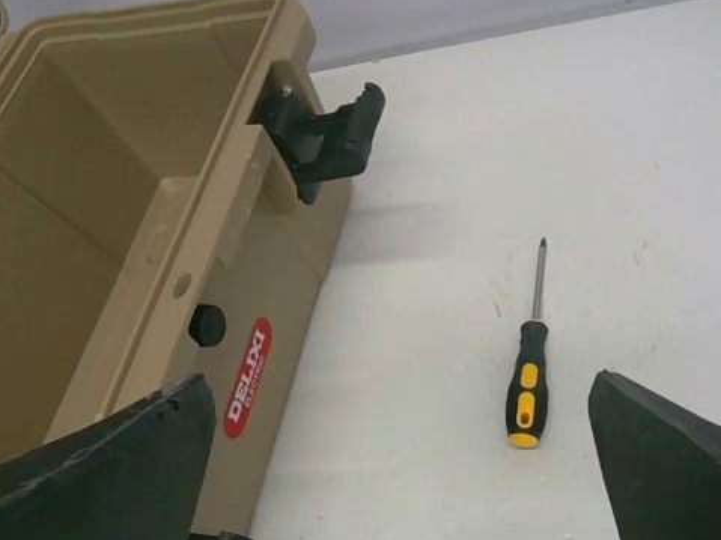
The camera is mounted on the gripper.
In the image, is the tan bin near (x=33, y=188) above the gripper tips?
Yes.
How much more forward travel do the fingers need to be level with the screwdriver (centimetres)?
13.1 centimeters or so.
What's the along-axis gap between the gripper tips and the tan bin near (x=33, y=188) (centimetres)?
About 28.8 centimeters along the axis.
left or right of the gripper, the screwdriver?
Right.
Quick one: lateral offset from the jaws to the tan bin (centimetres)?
27.3 centimeters left, approximately.
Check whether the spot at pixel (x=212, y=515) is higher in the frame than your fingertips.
No.
